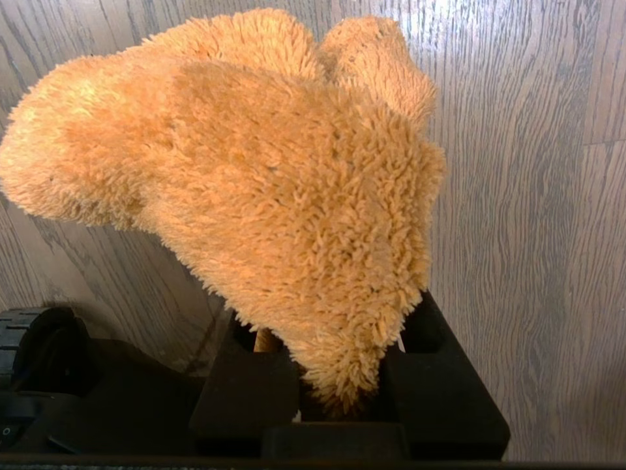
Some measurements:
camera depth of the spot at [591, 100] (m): 0.411
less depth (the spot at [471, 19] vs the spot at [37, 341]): spot at [471, 19]
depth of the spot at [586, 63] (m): 0.396
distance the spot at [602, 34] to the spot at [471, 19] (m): 0.121
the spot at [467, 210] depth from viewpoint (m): 0.453
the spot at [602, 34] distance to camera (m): 0.386
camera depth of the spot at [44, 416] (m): 0.330
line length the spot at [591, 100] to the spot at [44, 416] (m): 0.564
